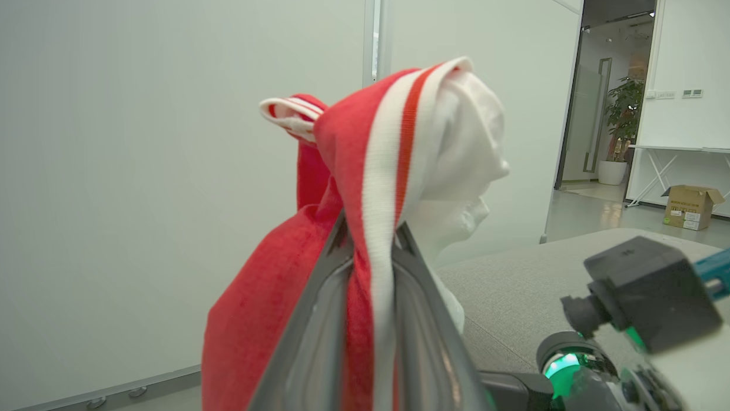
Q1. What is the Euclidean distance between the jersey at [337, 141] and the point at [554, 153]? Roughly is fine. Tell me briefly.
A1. Straight line: 144 centimeters.

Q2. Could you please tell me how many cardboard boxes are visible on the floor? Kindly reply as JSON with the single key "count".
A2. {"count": 1}

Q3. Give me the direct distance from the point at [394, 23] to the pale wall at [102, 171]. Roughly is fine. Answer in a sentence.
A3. I'd say 77 centimeters.

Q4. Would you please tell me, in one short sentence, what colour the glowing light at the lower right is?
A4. The glowing light is green.

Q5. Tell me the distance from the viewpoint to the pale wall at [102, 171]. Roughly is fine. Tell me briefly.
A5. Close to 54 centimeters.

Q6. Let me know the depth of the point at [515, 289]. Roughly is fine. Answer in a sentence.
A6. Its depth is about 59 centimeters.

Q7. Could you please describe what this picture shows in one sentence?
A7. A gripper is holding up a red and white piece of fabric in a room with pale walls, with part of another robotic device at the right and a doorway, a potted plant and a cardboard box in the background.

